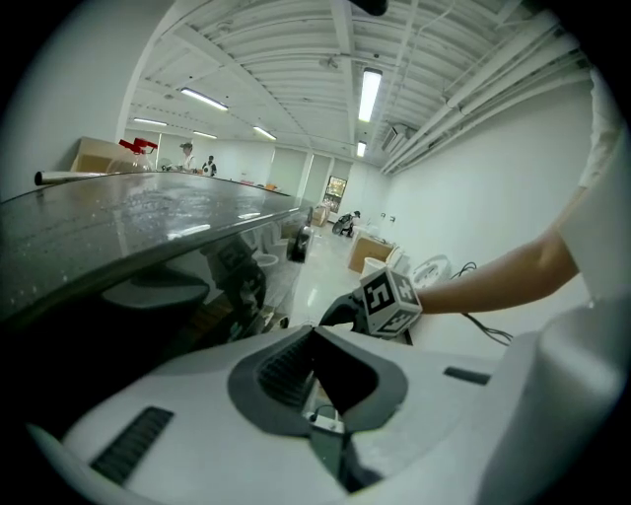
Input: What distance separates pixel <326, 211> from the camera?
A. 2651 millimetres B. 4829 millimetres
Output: B. 4829 millimetres
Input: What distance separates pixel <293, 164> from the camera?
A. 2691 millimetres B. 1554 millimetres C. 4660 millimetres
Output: C. 4660 millimetres
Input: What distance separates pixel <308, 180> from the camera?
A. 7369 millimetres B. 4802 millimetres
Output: B. 4802 millimetres
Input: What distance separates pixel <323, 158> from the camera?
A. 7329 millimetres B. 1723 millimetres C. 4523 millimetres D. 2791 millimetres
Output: C. 4523 millimetres
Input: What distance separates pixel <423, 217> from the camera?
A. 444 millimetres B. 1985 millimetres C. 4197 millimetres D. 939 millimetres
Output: B. 1985 millimetres
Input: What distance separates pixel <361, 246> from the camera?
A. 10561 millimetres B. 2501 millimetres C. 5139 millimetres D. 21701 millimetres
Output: B. 2501 millimetres
